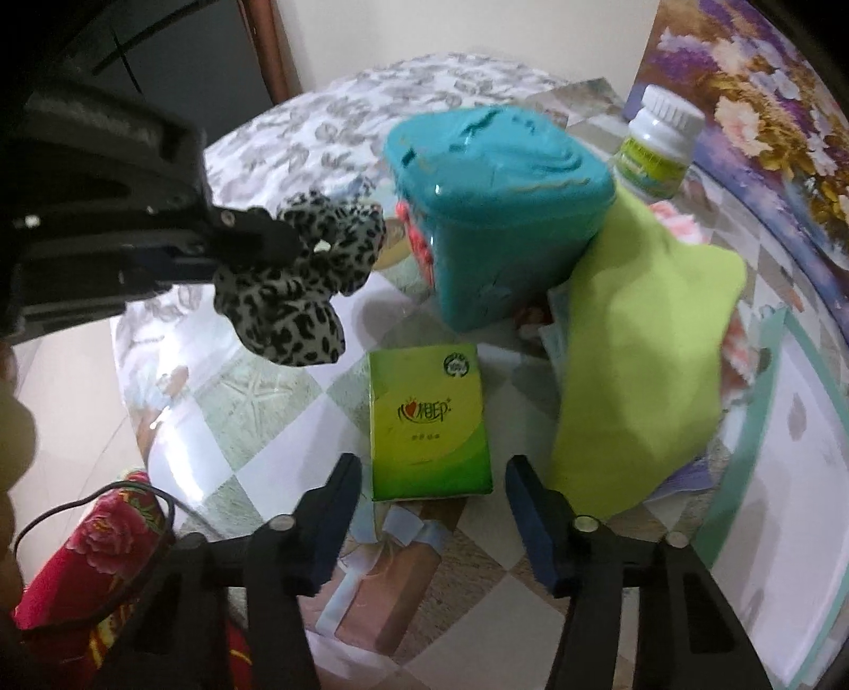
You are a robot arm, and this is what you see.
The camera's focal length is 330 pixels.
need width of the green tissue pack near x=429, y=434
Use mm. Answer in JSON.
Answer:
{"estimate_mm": 41}
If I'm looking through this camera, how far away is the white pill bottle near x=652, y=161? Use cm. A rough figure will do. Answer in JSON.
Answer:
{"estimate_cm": 16}
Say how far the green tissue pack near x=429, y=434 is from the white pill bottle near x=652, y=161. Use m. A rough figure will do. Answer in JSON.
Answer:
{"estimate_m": 0.25}
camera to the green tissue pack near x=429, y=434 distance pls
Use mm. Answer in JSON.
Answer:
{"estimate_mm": 116}
